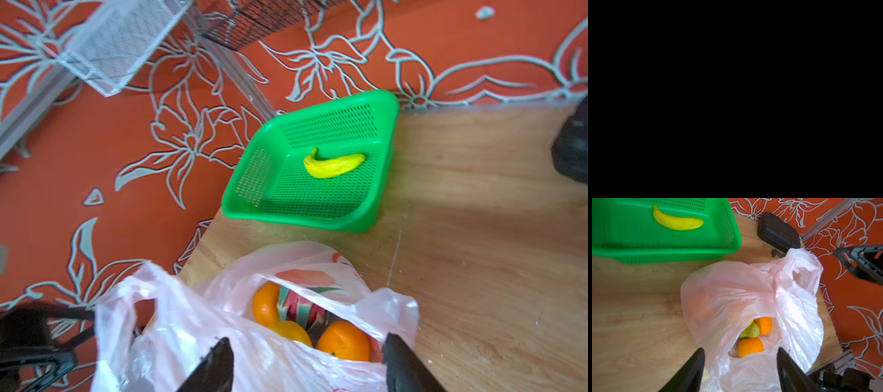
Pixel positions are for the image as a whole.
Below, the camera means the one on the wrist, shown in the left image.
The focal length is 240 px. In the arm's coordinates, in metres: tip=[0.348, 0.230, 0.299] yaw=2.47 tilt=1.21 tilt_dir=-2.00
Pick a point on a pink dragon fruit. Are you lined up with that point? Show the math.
Pink dragon fruit: pixel (298, 309)
Where the gripper would land if lowered vertically: (436, 390)
Gap right in the image ~ -0.144 m
Gap up in the image ~ 0.093 m
Image right, in the arm's axes = (cos(yaw), sin(yaw)) = (cos(2.47), sin(2.47)) = (-0.783, 0.622)
Image up, in the arm's axes = (-sin(yaw), cos(yaw)) = (-0.622, -0.783)
Move = gap right * image right + gap up * image up = -0.144 * (-0.783, 0.622) + 0.093 * (-0.622, -0.783) = (0.055, -0.162) m
Goal = tip + move = (0.348, 0.230) + (0.055, -0.162) = (0.403, 0.068) m
Length of the move = sqrt(0.055**2 + (-0.162)**2) = 0.171 m
Lined up (within 0.02 m)? 0.171 >= 0.02, so no
